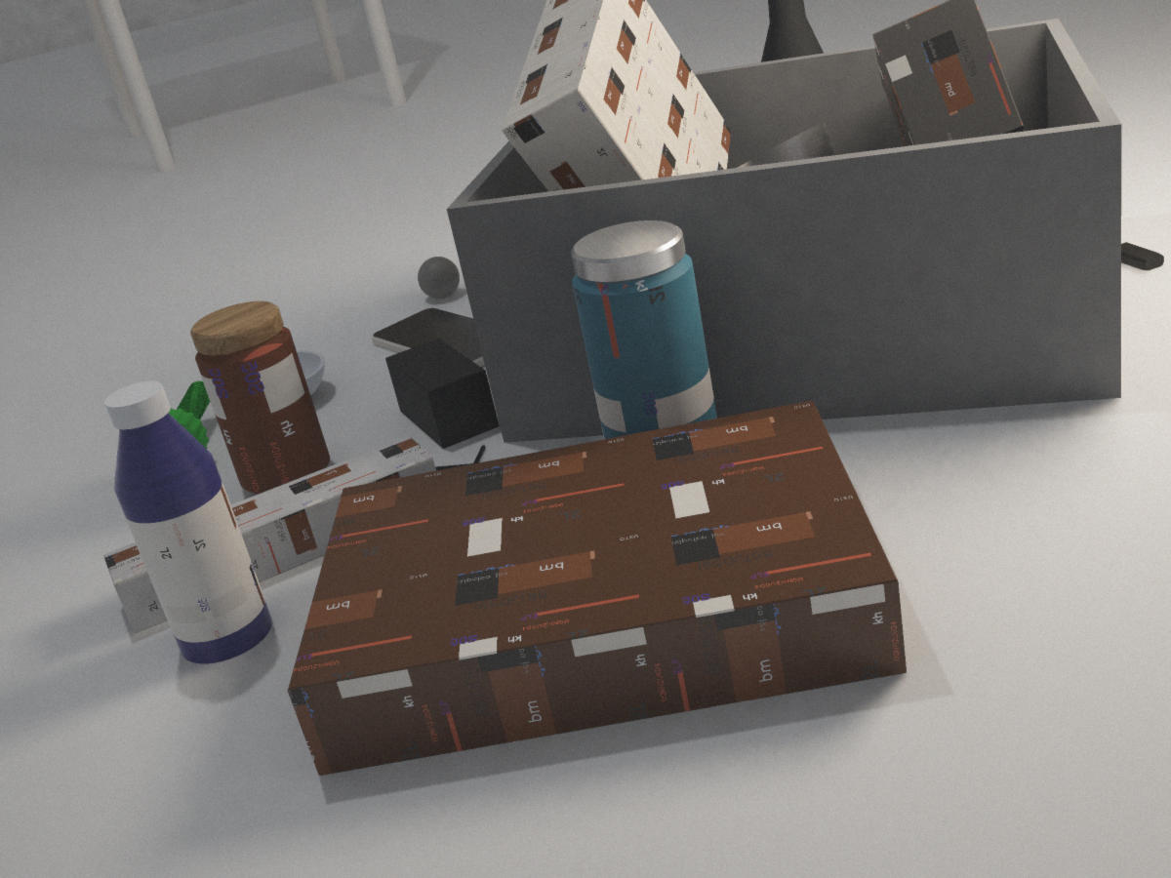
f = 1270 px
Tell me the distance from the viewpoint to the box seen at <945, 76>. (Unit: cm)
81.5 centimetres
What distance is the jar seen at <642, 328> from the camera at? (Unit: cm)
72.5 centimetres
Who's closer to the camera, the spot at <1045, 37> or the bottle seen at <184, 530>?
the bottle seen at <184, 530>
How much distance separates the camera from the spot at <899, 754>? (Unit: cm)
54.3 centimetres
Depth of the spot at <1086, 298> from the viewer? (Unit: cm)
75.1 centimetres
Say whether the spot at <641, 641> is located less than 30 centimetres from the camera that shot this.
nope
